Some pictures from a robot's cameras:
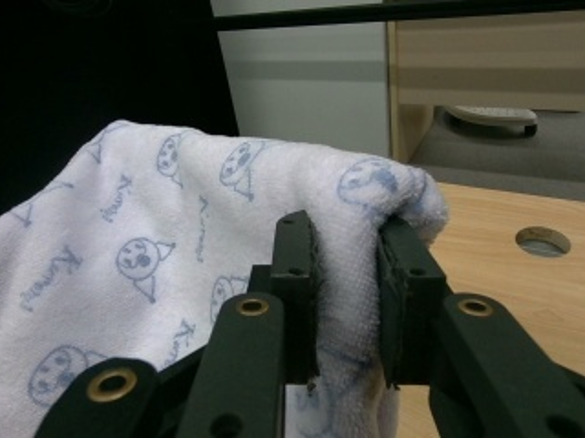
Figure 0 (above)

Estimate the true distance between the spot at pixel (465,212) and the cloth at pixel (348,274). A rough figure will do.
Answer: about 41 cm
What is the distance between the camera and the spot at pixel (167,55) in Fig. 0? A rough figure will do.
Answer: about 122 cm
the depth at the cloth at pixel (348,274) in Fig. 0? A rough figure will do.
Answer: about 9 cm
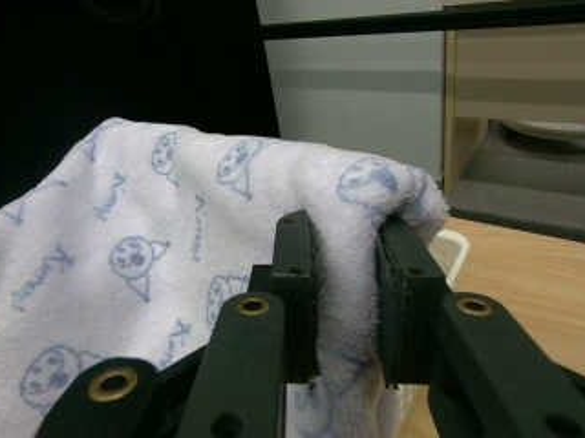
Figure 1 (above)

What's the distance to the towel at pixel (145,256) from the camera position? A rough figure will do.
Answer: about 16 cm
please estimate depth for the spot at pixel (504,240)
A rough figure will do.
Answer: about 42 cm
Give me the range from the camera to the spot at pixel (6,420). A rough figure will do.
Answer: about 12 cm
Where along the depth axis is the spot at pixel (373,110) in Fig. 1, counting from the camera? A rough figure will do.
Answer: about 144 cm
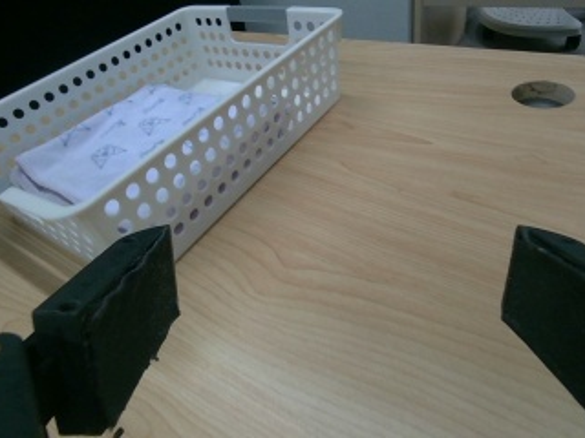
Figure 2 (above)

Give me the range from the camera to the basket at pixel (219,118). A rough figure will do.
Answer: about 27 cm
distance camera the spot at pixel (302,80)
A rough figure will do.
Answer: about 33 cm
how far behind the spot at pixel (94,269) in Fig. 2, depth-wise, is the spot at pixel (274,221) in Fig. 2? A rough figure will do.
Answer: about 21 cm
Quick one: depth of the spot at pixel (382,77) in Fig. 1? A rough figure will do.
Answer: about 135 cm
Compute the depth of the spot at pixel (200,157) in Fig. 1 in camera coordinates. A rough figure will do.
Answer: about 14 cm
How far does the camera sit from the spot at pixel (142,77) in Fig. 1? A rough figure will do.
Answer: about 100 cm
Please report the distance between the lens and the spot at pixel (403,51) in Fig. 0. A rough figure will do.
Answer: about 133 cm
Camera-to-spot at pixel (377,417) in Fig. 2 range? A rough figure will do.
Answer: about 18 cm
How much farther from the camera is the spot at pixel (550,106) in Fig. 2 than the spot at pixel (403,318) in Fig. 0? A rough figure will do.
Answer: 25 cm
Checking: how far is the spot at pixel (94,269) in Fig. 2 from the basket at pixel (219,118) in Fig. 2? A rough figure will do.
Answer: about 21 cm
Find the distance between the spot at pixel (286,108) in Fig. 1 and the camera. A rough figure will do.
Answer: about 163 cm
